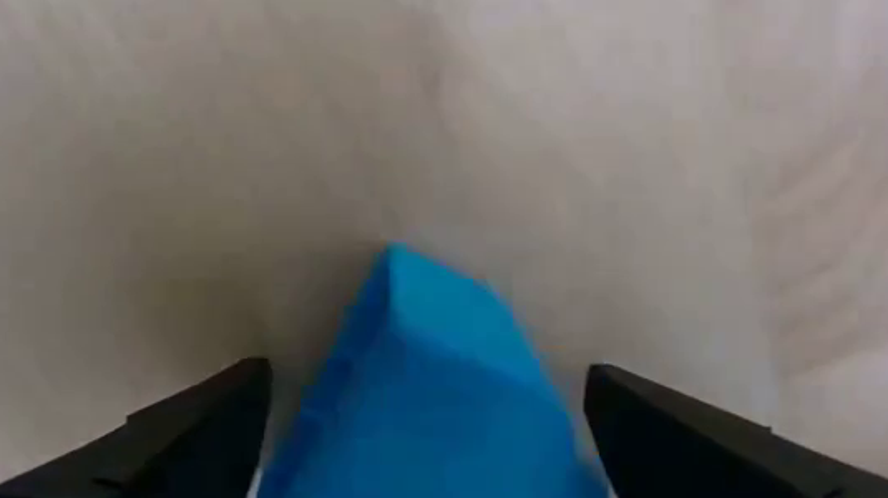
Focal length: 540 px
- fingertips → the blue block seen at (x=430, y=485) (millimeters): 24
